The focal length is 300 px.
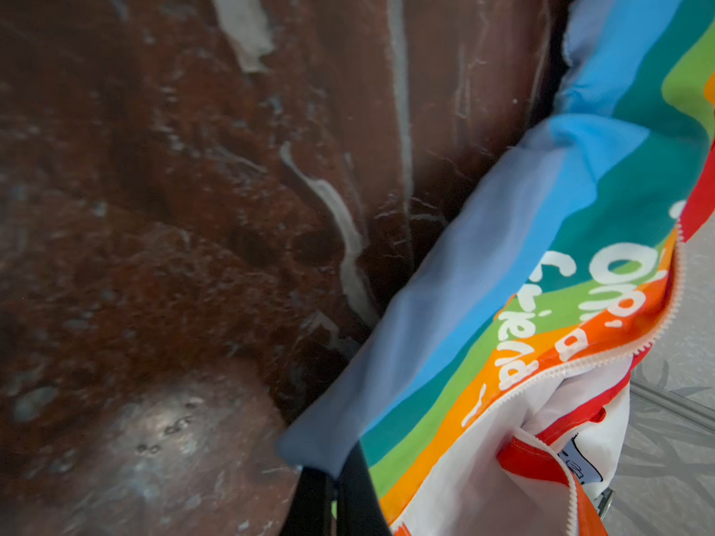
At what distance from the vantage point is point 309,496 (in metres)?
0.06

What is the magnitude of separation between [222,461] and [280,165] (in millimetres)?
96

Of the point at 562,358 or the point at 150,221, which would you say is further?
the point at 562,358

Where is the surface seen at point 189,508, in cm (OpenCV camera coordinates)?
(-5.7, 7.7, 9.7)

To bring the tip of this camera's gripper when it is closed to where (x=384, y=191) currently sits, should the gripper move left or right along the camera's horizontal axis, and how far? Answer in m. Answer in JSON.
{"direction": "right", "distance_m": 0.020}

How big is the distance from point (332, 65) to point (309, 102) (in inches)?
0.50

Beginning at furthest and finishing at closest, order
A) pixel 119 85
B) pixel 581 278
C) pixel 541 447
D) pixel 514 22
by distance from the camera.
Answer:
1. pixel 541 447
2. pixel 581 278
3. pixel 514 22
4. pixel 119 85

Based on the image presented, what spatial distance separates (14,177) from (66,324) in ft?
0.10

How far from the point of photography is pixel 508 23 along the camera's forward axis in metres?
0.13

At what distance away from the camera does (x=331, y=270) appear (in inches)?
4.27

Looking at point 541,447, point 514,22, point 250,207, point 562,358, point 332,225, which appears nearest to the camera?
point 250,207

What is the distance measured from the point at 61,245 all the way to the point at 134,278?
0.050ft

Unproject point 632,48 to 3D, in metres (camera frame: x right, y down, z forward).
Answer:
(0.113, -0.085, 0.137)

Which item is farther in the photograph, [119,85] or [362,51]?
[362,51]

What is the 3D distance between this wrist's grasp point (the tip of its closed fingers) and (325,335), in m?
0.03

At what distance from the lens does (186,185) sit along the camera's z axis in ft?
0.23

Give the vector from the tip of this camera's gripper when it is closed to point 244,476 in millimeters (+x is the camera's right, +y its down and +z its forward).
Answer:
(-32, 22, 15)

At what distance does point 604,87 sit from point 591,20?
2.8cm

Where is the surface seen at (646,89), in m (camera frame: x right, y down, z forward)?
(0.119, -0.069, 0.137)

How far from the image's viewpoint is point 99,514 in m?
0.08

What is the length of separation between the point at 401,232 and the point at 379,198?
2.0cm

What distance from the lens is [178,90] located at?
0.07 meters

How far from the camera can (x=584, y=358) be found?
0.21 m

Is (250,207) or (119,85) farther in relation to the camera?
(250,207)

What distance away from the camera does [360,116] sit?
0.10 metres

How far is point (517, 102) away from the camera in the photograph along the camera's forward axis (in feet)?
0.50

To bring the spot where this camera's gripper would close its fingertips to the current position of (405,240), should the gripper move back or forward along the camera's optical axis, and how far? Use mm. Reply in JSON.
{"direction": "forward", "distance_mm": 36}
